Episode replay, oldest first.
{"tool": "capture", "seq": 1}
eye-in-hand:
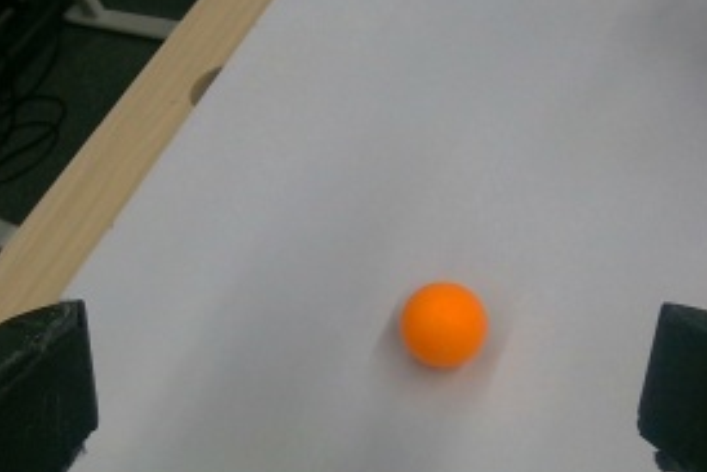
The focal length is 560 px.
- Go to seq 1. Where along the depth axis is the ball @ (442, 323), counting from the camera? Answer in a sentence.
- The ball @ (442, 323) sits about 10.0 inches away.
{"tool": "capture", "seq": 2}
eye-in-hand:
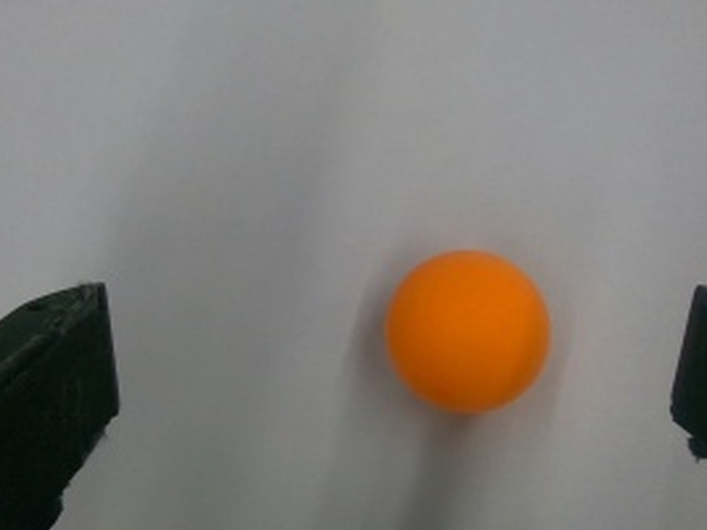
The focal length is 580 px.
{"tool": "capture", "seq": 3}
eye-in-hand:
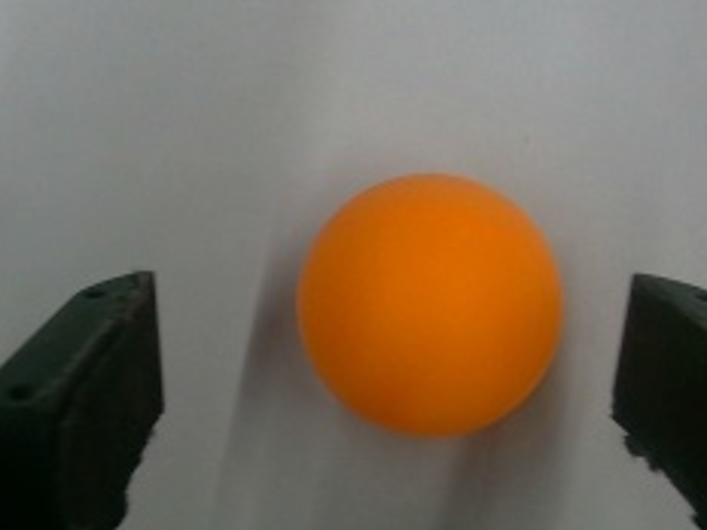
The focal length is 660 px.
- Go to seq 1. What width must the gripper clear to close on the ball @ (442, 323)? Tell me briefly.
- Probably around 1.6 inches.
